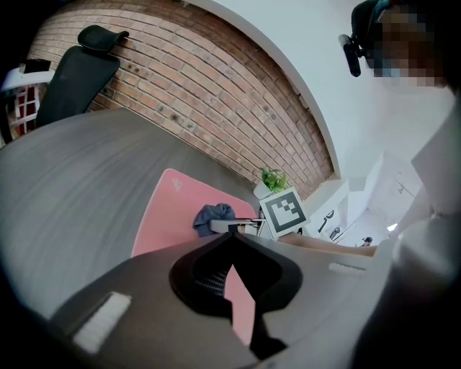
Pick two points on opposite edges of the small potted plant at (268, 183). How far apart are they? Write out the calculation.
True size ≈ 15.2 cm
Edge pixels: (260, 182), (284, 187)
Size in the image = √((284 - 260)² + (187 - 182)²) = 25 px
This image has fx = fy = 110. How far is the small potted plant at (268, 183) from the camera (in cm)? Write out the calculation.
Depth = focal length · true size / size in the image = 110 · 15.2 / 25 = 66.9 cm
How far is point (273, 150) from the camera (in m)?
0.735
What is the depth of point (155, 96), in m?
0.408
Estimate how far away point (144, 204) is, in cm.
19.0
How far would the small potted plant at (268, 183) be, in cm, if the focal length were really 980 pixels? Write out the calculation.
Depth = focal length · true size / size in the image = 980 · 15.2 / 25 = 595.8 cm
